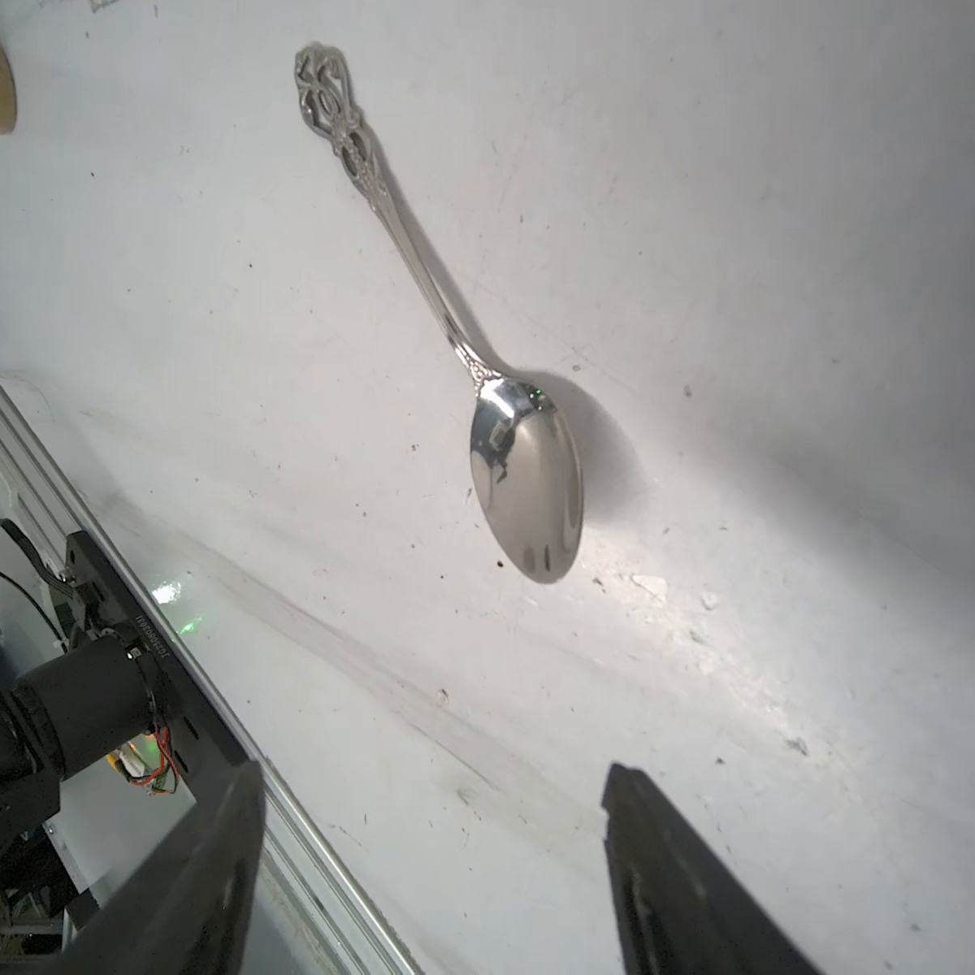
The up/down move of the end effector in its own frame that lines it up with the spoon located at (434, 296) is six centimetres up.
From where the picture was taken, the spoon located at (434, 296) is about sixteen centimetres away.
